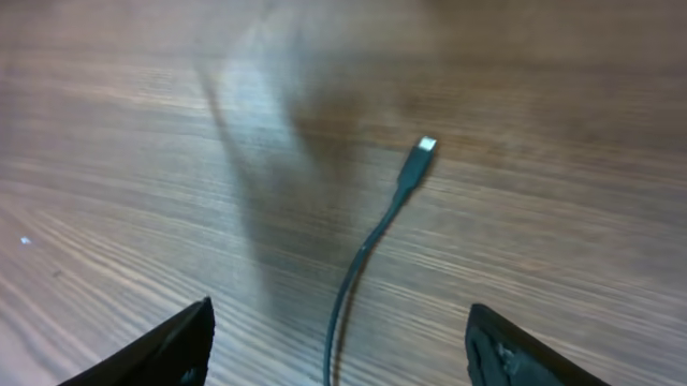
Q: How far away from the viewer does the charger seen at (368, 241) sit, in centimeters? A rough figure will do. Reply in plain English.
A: The charger seen at (368, 241) sits 20 cm from the camera.
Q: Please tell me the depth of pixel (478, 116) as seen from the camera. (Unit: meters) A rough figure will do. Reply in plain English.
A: The camera is separated from pixel (478, 116) by 0.19 m.
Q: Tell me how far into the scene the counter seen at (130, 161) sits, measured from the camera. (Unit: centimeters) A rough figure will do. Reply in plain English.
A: The estimated depth of the counter seen at (130, 161) from the camera is 30 cm.
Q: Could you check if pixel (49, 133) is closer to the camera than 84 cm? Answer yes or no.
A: Yes
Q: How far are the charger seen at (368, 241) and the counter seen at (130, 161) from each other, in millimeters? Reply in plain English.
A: The counter seen at (130, 161) lies at a distance from the charger seen at (368, 241) of about 226 mm.
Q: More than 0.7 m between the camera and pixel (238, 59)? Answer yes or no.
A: No
